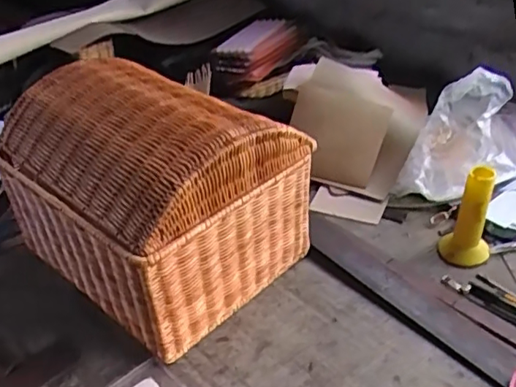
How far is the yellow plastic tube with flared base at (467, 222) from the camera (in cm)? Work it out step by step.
Edges: (475, 165), (467, 267)
True size ≈ 12.6 cm
Size in the image = √((475 - 467)² + (267 - 165)²) = 102 px
Focal length ≈ 580 px
Depth = focal length · true size / size in the image = 580 · 12.6 / 102 = 71.6 cm
